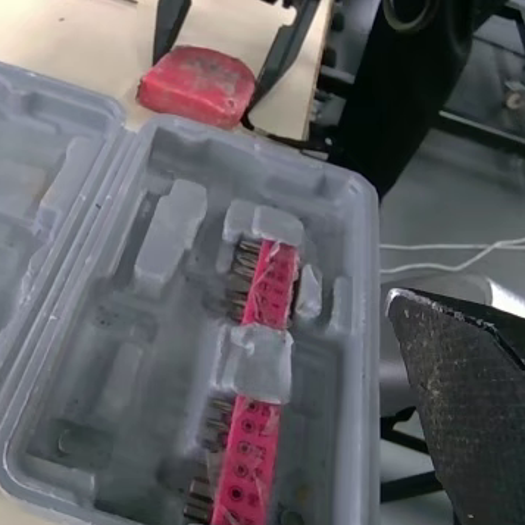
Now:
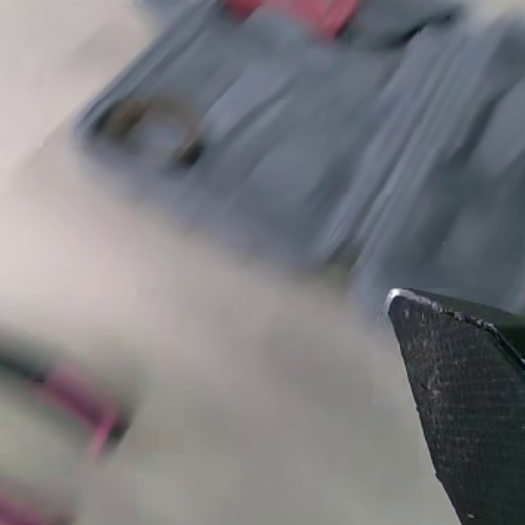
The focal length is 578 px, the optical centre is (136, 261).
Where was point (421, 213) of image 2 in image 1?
[78, 357]
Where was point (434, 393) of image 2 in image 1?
on the gripper
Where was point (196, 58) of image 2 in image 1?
out of view
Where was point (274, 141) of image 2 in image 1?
out of view
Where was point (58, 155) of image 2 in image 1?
out of view
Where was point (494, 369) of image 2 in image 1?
on the gripper
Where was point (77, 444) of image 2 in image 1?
out of view
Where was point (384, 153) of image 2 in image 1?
[35, 290]
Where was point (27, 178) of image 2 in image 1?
out of view
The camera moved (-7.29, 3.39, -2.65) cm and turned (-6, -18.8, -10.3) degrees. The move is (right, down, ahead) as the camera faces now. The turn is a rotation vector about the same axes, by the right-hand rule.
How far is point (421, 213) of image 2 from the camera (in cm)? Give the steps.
Match in image 1: (78, 357)
Lens distortion: small
Without the rotation = (78, 357) rotated by (6, 18.8, 10.3) degrees = (258, 302)
Shift in x = 258 - 421 = -163 px
Pixels from centre = 258 - 136 = 122 px
Depth = (focal length * move right - pixels from centre * move ahead) / shift = (578 * (-7.29) - 122 * (-2.65)) / (-163) = (-4213.62 - (-323.3)) / (-163) = -3890.32 / (-163) = 23.9 cm
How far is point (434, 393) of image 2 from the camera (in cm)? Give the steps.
Match in image 1: it moves with the camera, so can't triangulate
Depth by eye: about 8.9 cm
